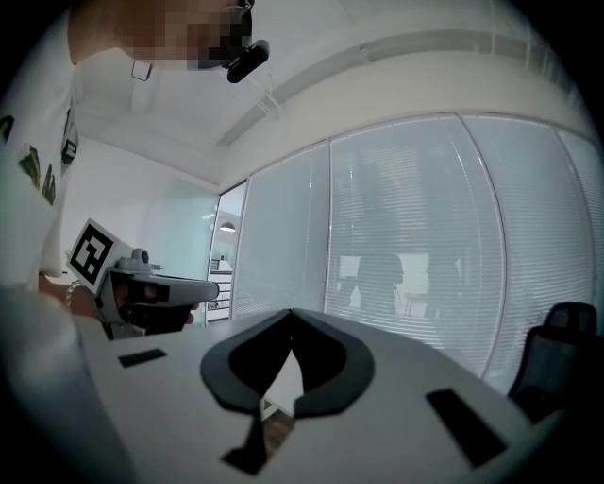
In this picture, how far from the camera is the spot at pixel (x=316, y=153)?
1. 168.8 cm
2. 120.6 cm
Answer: 2. 120.6 cm
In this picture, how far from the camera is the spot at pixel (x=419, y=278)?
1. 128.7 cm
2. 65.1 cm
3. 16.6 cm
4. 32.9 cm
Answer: 2. 65.1 cm
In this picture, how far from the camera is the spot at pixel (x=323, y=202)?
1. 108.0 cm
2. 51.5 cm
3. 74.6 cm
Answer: 1. 108.0 cm
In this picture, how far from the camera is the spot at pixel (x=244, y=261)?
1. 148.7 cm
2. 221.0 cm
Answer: 1. 148.7 cm
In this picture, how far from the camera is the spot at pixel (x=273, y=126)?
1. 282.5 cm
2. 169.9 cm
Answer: 2. 169.9 cm
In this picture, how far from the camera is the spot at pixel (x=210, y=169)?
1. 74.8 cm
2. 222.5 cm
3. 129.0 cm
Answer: 2. 222.5 cm
